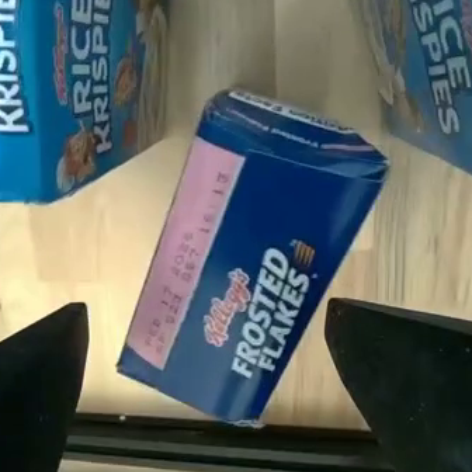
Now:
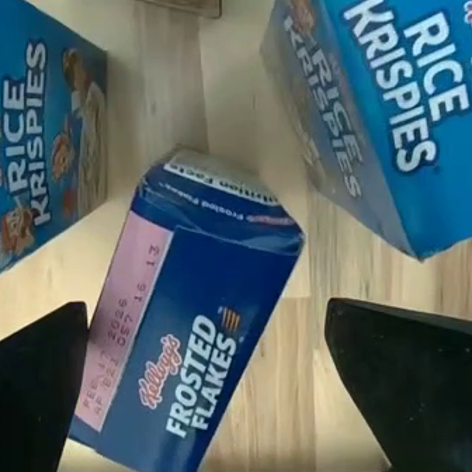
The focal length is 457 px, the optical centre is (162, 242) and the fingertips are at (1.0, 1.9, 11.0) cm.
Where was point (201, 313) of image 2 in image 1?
[273, 246]
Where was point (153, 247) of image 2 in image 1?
[222, 175]
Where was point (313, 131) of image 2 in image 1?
[404, 60]
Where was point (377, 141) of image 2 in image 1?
out of view
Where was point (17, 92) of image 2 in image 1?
[85, 3]
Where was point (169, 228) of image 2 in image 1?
[240, 152]
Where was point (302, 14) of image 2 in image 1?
out of view
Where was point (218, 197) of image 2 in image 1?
[289, 125]
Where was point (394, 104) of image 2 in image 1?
out of view
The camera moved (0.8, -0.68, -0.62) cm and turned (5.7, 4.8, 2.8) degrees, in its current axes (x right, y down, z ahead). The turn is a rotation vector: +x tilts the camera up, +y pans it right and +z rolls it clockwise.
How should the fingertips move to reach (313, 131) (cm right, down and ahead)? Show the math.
Same point in image 1: (404, 60)
Lens distortion: small
With the camera's turn undone = (404, 60) rotated by (-5.7, -4.8, -2.8) degrees = (343, 107)
Shift in x = 343 - 313 = 30 px
Pixels from centre = 343 - 162 = 181 px
Depth = (focal length * move right - pixels from centre * move ahead) / shift = (457 * 0.8 - 181 * (-0.62)) / 30 = (365.6 - (-112.22)) / 30 = 477.82 / 30 = 15.9 cm
Right of the camera = (x - centre x) * depth / focal length = (313 - 162) * 15.9 / 457 = 5.3 cm
Down from the camera = (y - centre y) * depth / focal length = (131 - 242) * 15.9 / 457 = -3.9 cm
Offset = (right, down, depth) - fingertips = (5.3, -3.9, 15.9) - (1.0, 1.9, 11.0) = (4.3, -5.8, 4.9) cm
Between the fingers? no
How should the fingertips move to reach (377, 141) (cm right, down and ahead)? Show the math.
Same point in image 1: out of view, so can't triangulate
Depth by eye: about 9.7 cm
Right of the camera = (x - centre x) * depth / focal length = (377 - 162) * 9.7 / 457 = 4.6 cm
Down from the camera = (y - centre y) * depth / focal length = (141 - 242) * 9.7 / 457 = -2.1 cm
Offset = (right, down, depth) - fingertips = (4.6, -2.1, 9.7) - (1.0, 1.9, 11.0) = (3.6, -4.0, -1.3) cm
Between the fingers? no
